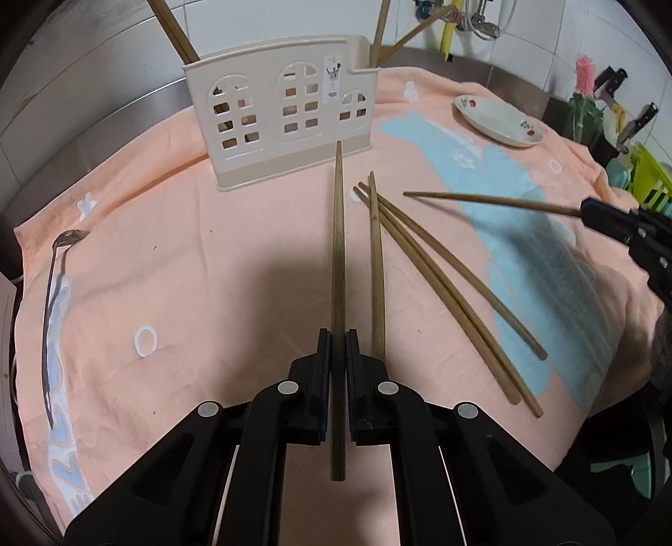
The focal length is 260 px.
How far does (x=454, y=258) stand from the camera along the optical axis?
0.203 m

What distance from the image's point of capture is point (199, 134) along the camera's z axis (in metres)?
0.256

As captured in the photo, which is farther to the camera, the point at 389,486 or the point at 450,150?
the point at 450,150

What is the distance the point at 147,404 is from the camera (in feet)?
0.428

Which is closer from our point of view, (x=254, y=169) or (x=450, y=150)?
(x=254, y=169)

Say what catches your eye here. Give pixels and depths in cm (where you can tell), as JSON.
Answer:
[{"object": "peach towel", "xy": [168, 273], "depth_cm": 19.0}, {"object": "metal ladle", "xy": [45, 336]}, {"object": "small floral dish", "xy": [500, 122], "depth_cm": 38.5}, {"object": "cream utensil holder", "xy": [282, 126], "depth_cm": 21.9}]

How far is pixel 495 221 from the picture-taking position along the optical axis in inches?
9.33

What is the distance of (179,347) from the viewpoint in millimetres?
157

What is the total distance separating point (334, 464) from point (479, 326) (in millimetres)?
138

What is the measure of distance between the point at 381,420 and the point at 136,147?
1.227 ft

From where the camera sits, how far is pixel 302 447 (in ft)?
0.422

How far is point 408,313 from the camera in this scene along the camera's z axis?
18.0cm

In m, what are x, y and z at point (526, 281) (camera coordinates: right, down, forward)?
(0.177, 0.010, 0.196)

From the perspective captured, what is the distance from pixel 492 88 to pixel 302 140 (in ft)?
1.875

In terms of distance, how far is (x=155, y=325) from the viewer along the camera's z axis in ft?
0.541

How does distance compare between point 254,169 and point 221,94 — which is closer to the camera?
point 221,94

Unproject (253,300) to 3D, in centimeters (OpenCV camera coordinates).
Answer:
(-6.2, 2.2, 18.2)

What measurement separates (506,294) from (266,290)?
19.9cm
